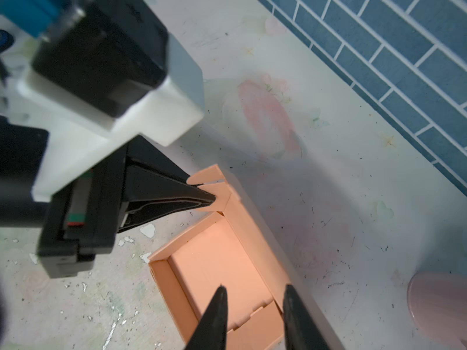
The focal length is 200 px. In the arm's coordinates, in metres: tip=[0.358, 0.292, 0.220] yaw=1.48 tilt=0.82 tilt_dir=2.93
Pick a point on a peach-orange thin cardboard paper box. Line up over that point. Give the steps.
Peach-orange thin cardboard paper box: pixel (226, 252)
Going straight down, the gripper lands at: (232, 270)
Error right in the picture ≈ -0.009 m
Error up in the picture ≈ 0.024 m
Picture right, in the arm's axes = (cos(yaw), sin(yaw)) = (cos(1.48), sin(1.48)) = (0.091, 0.996)
Picture up, in the arm's axes = (-sin(yaw), cos(yaw)) = (-0.996, 0.091)
Move = error right × picture right + error up × picture up = -0.009 × (0.091, 0.996) + 0.024 × (-0.996, 0.091) = (-0.025, -0.007) m
Goal = tip + move = (0.358, 0.292) + (-0.025, -0.007) = (0.333, 0.285) m
Distance to move = √((-0.025)² + (-0.007)²) = 0.026 m
Lined up already (within 0.02 m)? 0.026 ≥ 0.02, so no
